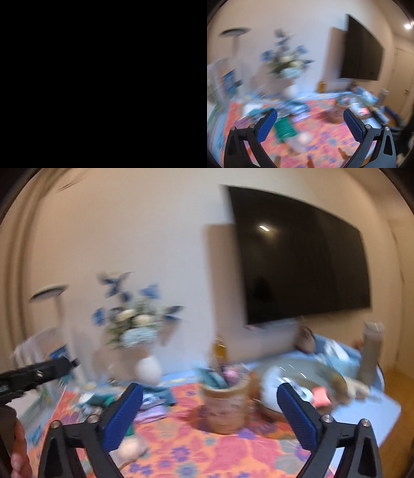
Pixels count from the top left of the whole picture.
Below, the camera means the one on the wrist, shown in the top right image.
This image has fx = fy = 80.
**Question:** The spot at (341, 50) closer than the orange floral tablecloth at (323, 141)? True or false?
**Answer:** False.

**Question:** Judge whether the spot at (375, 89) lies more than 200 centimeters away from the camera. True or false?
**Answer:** False.

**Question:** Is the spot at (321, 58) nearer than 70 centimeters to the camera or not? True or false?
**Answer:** True.

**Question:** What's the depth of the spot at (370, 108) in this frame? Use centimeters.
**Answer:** 45.6 centimeters.

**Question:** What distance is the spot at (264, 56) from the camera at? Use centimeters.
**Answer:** I'd say 34.6 centimeters.

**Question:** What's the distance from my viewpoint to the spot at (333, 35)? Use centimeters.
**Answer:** Around 50.1 centimeters.

